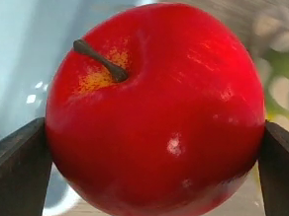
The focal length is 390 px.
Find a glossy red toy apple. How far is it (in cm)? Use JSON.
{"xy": [155, 114], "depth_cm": 10.9}
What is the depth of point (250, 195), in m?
0.454
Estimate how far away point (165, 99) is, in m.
0.110
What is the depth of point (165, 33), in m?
0.120
